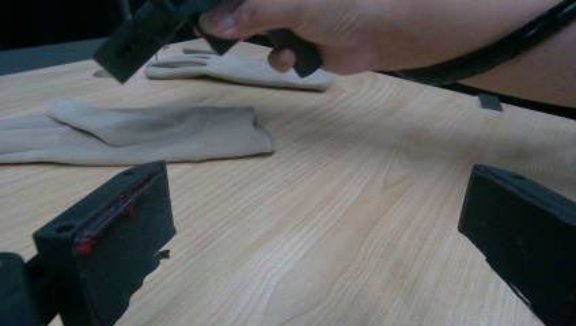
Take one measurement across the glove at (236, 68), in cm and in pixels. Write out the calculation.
Real span ≈ 23.1 cm
Edges: (156, 62), (330, 76)
Span in the image = √((330 - 156)² + (76 - 62)²) = 175 px
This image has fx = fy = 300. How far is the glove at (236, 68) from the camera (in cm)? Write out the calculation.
Depth = focal length · real span / span in the image = 300 · 23.1 / 175 = 39.6 cm
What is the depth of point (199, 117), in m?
0.265
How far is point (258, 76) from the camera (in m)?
0.362
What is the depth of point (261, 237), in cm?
16.9
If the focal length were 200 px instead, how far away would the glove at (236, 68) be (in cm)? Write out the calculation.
Depth = focal length · real span / span in the image = 200 · 23.1 / 175 = 26.4 cm
